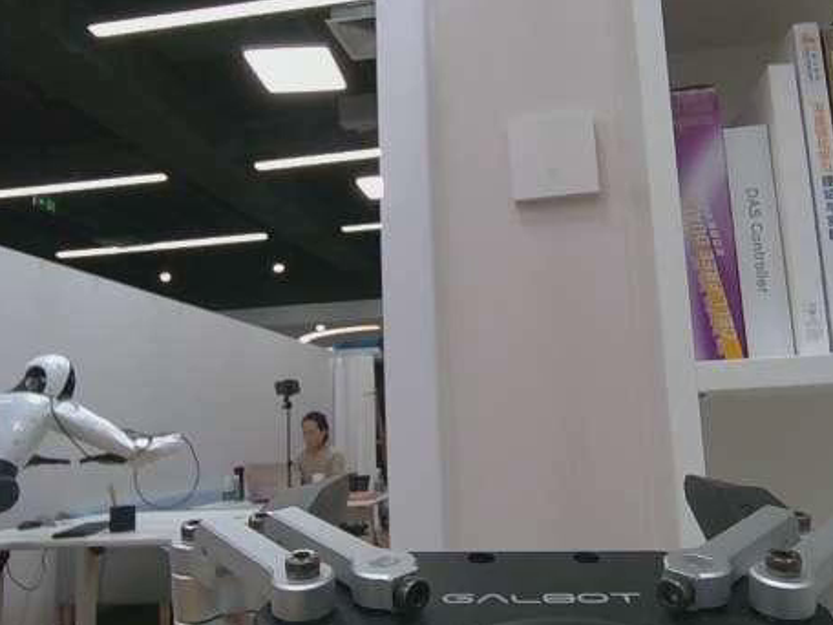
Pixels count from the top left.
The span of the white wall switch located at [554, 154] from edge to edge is 8.6 centimetres.
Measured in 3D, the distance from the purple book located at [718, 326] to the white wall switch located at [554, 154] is 29.2 centimetres.
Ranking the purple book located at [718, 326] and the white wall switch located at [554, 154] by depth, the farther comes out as the white wall switch.
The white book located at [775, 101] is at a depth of 49.5 centimetres.
